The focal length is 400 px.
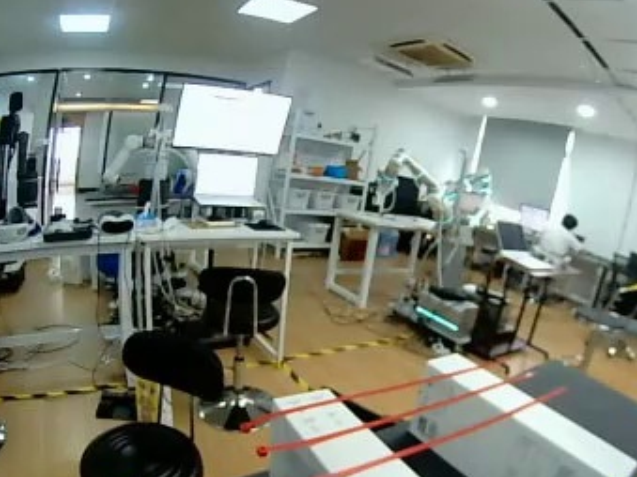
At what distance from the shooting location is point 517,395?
394 mm

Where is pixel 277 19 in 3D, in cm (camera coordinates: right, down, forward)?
(-49.0, -226.4, 363.5)

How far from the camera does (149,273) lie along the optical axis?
166.1 centimetres

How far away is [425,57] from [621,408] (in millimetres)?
4265

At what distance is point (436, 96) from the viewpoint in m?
5.510

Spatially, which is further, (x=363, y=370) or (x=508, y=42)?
(x=508, y=42)

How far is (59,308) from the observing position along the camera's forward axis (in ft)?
8.595

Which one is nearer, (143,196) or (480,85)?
(143,196)

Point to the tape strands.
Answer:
[404, 421]

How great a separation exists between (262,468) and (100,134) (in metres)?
5.107

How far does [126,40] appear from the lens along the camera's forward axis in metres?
4.202

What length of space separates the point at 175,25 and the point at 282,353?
12.359ft

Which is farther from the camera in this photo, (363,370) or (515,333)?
(515,333)

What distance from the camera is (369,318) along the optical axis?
10.148ft

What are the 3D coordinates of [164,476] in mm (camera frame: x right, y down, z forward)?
(-395, 540, 782)

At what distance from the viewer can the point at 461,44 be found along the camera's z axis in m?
3.418

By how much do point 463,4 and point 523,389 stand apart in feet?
9.848

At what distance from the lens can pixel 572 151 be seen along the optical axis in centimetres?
482.9
